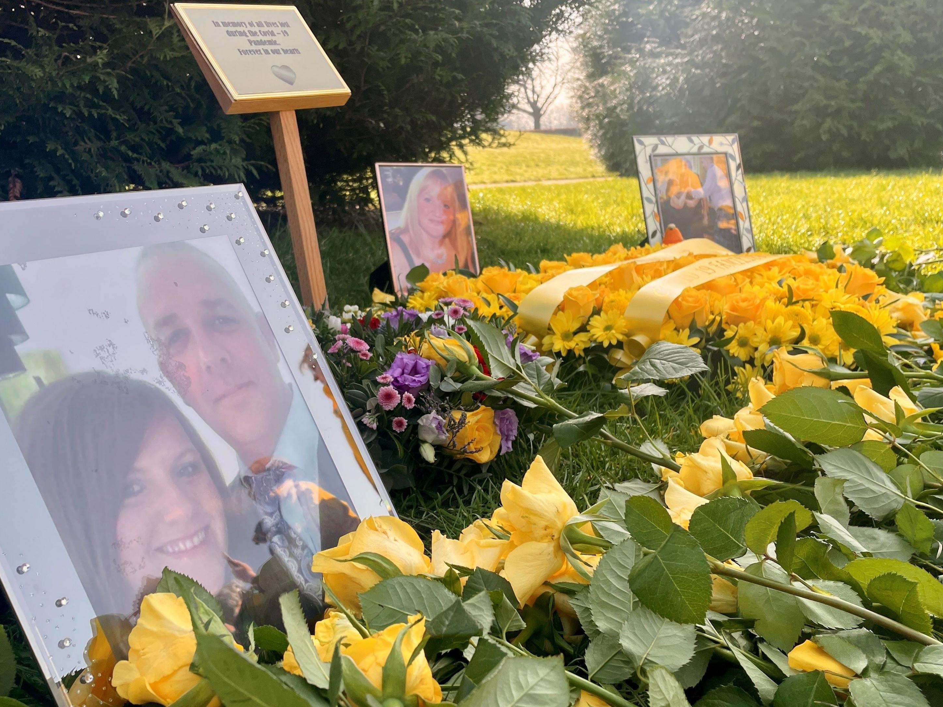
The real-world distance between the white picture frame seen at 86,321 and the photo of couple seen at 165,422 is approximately 67 mm.
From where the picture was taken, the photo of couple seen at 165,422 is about 538 mm away.
